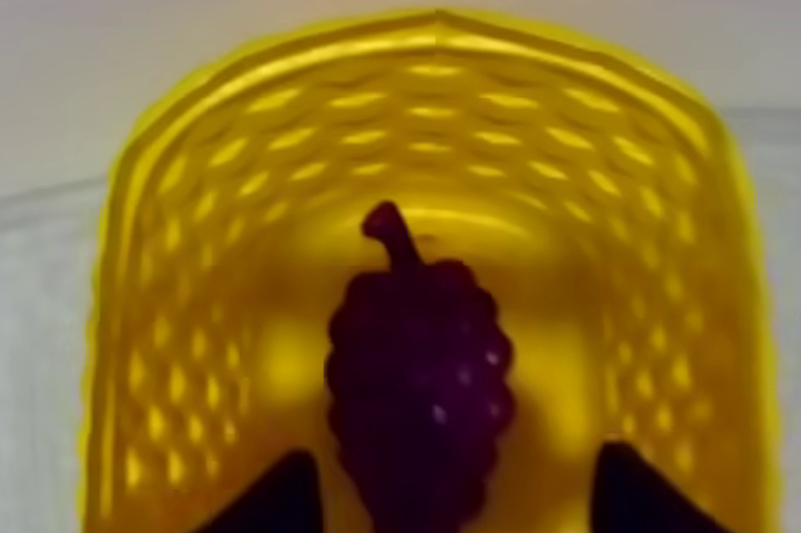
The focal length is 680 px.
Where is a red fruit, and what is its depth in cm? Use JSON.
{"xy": [420, 359], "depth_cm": 21.5}
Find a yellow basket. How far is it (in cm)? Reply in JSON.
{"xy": [551, 158], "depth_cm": 23.5}
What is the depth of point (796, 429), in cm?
26.5
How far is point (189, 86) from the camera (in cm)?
17.2
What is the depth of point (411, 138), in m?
0.233
